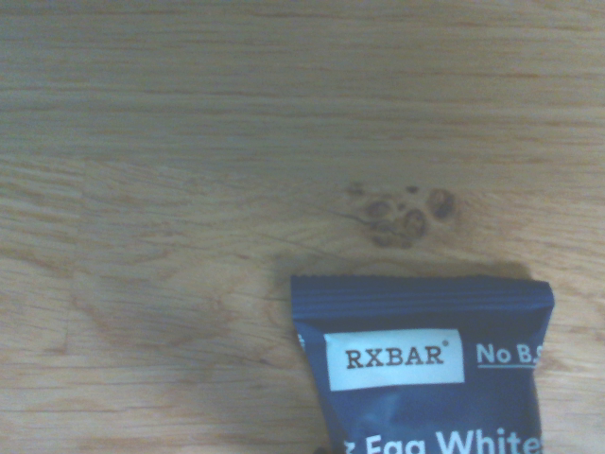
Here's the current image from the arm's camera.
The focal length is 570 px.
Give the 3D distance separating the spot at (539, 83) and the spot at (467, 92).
2.0 centimetres
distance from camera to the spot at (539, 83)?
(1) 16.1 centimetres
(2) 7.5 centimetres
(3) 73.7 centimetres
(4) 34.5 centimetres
1
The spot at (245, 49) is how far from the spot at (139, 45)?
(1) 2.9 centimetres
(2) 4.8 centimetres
1
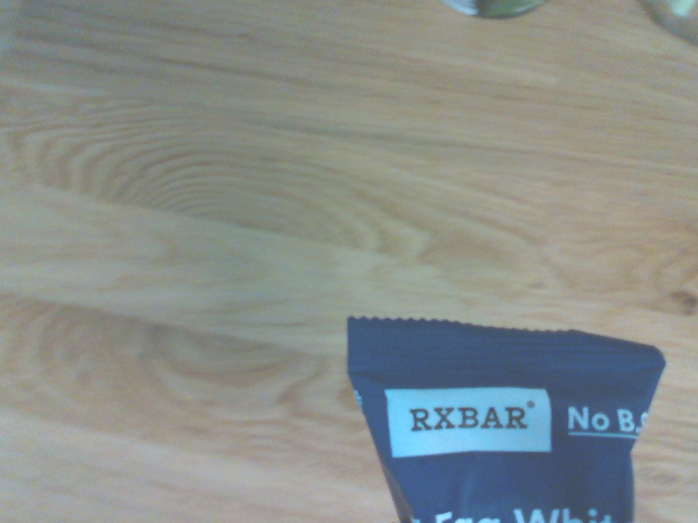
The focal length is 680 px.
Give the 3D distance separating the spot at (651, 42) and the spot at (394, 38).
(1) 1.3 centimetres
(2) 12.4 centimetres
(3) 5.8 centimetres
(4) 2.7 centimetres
2
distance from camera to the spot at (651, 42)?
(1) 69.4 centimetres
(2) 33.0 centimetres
2
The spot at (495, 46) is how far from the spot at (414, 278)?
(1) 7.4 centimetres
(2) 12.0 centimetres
2
